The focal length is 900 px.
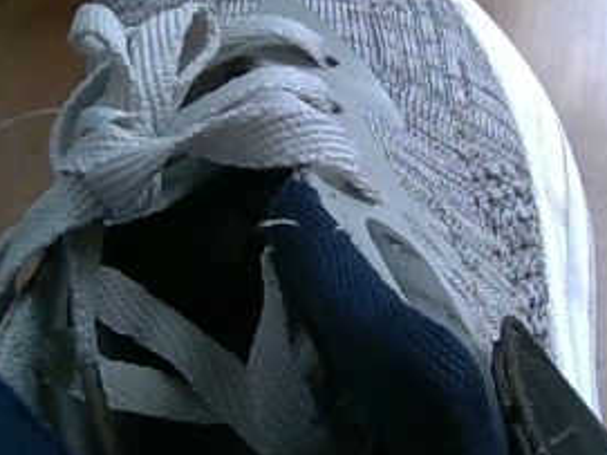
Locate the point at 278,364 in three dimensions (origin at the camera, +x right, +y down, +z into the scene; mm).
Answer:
(-2, 15, 102)

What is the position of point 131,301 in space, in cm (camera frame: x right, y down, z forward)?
(-2.0, 0.9, 11.2)

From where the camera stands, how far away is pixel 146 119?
0.114 metres

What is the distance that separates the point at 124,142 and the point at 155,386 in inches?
1.14

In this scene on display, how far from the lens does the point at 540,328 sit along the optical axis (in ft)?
0.409

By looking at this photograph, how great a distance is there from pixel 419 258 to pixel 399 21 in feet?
0.250

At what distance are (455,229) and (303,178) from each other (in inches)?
1.36

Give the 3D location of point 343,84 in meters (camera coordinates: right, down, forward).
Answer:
(0.006, -0.021, 0.132)

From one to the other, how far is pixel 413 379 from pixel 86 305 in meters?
0.049

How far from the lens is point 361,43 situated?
0.148 metres

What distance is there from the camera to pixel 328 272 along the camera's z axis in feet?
0.268

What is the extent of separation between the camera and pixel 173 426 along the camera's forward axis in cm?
10.7

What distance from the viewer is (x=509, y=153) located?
14.3cm

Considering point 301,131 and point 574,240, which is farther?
point 574,240

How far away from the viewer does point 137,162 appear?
106mm

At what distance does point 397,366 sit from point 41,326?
5.1cm

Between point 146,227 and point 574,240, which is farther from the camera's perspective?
point 574,240

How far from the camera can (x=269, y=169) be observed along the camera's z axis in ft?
0.361

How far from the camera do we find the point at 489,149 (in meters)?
0.142
